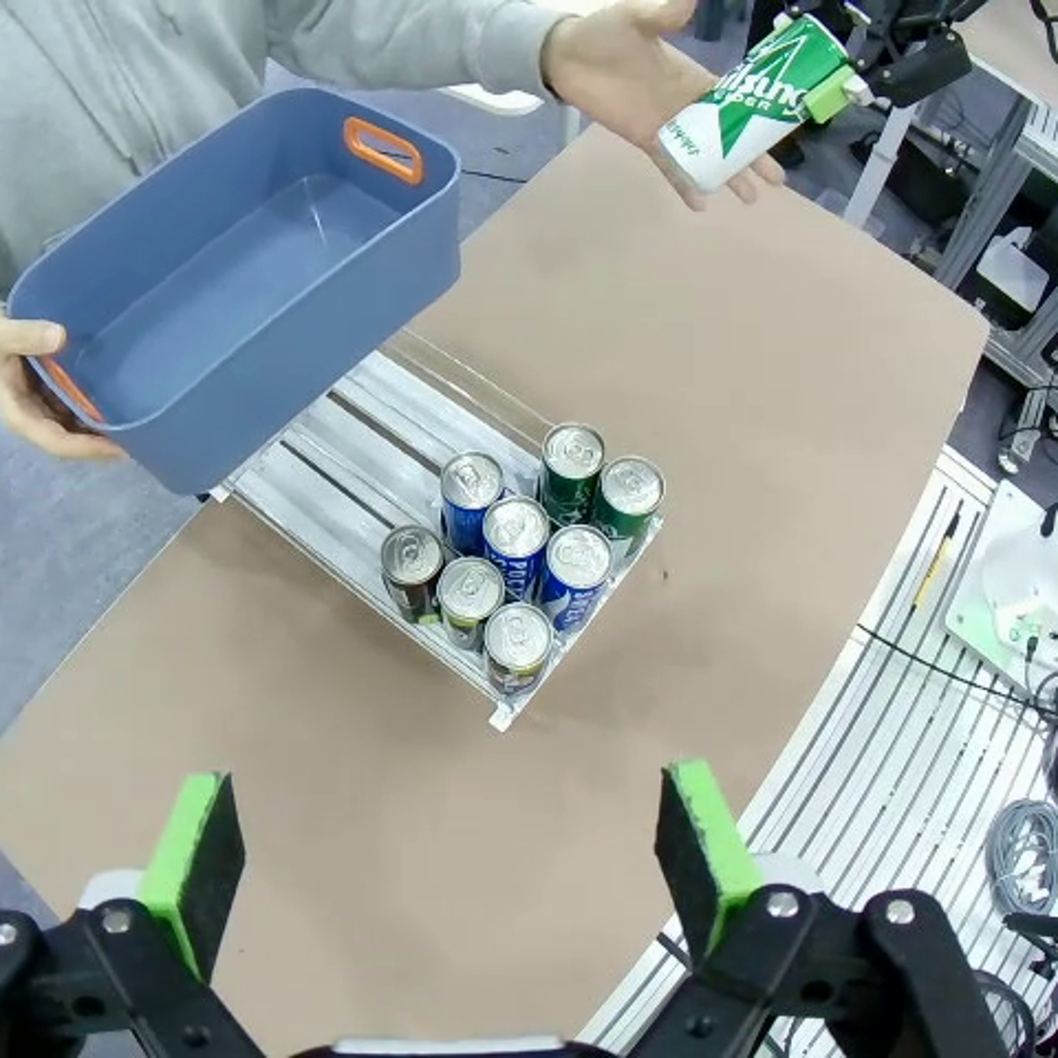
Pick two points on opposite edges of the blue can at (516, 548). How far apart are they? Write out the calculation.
Real size ≈ 4.5 cm
Opposite edges: (486, 548), (545, 548)
Size in pixels = 545 - 486 = 59 px
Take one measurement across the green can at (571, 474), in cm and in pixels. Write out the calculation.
Real size ≈ 4.7 cm
Opposite edges: (540, 471), (597, 477)
Size in pixels = sqrt((597 - 540)^2 + (477 - 471)^2) = 57 px
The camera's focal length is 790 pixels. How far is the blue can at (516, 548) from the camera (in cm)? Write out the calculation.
Distance = focal length * real size / size in pixels = 790 * 4.5 / 59 = 60.3 cm
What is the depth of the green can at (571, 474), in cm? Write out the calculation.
Distance = focal length * real size / size in pixels = 790 * 4.7 / 57 = 65.1 cm
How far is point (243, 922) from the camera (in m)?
0.631
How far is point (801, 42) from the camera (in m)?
0.362
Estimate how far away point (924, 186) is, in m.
2.068
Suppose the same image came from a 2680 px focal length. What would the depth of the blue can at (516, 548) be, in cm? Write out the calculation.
Distance = focal length * real size / size in pixels = 2680 * 4.5 / 59 = 204.4 cm
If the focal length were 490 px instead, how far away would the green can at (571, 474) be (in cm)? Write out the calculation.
Distance = focal length * real size / size in pixels = 490 * 4.7 / 57 = 40.4 cm
